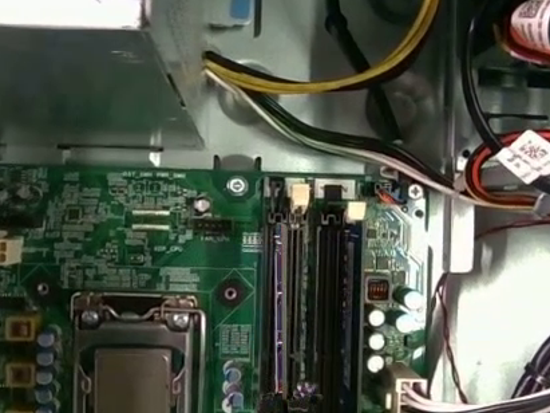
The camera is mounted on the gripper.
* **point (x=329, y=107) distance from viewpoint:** 0.227 m
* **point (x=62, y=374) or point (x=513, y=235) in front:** point (x=62, y=374)
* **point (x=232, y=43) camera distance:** 0.226 m
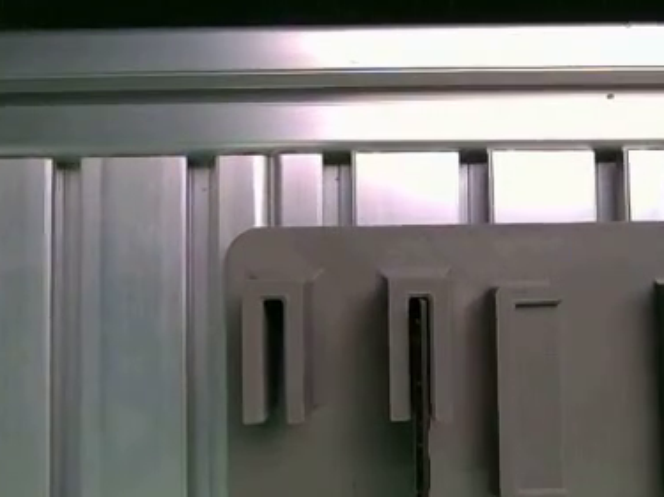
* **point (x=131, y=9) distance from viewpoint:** 1.020 m
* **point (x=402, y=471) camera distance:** 0.194 m
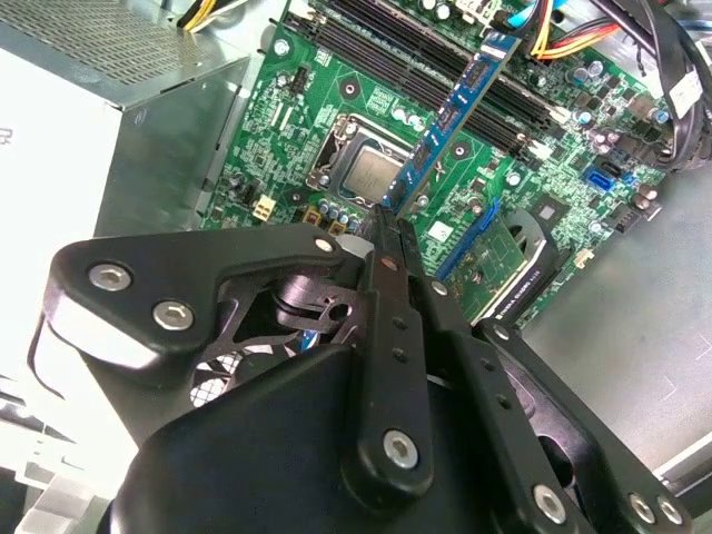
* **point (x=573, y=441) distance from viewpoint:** 0.098 m
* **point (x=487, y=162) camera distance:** 0.270 m
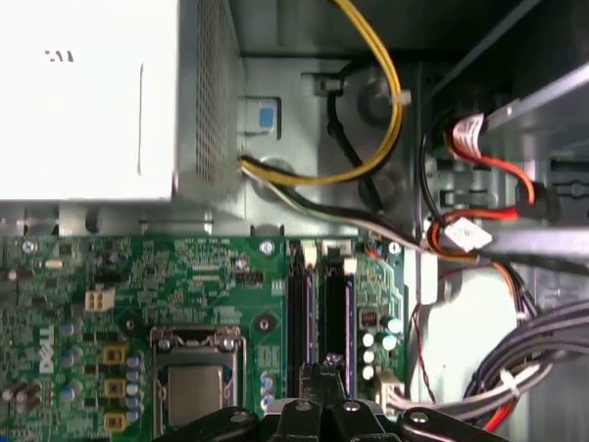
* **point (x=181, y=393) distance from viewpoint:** 0.210 m
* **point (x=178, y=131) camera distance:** 0.081 m
